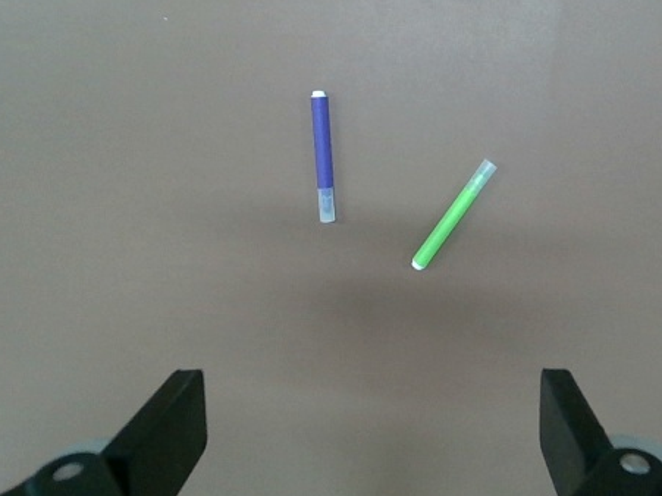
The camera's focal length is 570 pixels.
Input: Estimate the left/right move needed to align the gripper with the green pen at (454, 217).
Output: 5.4 centimetres right
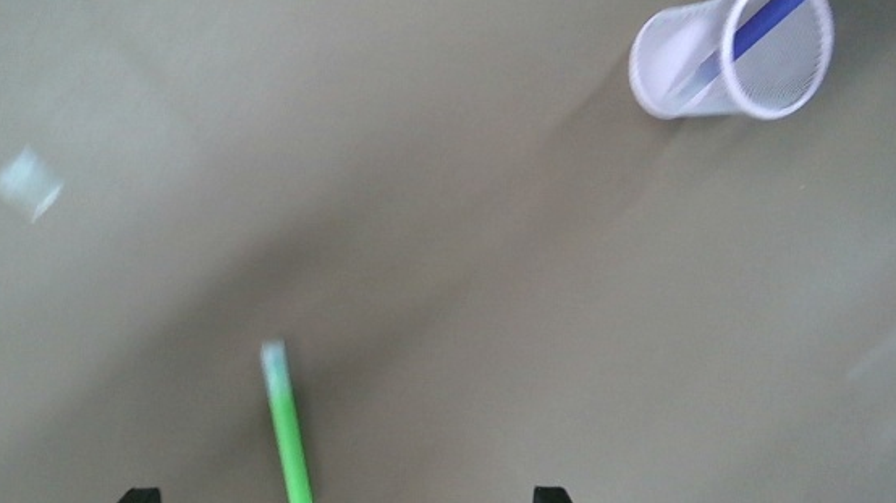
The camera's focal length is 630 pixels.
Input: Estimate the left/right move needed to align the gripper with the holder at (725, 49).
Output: 22.1 centimetres right
